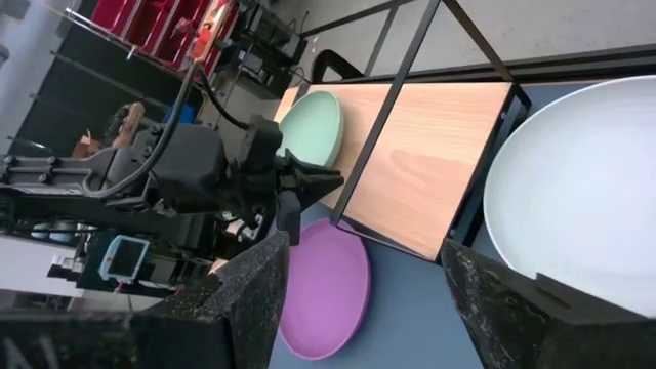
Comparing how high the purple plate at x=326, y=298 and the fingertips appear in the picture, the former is lower.
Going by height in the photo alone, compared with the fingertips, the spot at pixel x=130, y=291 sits lower.
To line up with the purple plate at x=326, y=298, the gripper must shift left.
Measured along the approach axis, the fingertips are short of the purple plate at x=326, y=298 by 287mm.
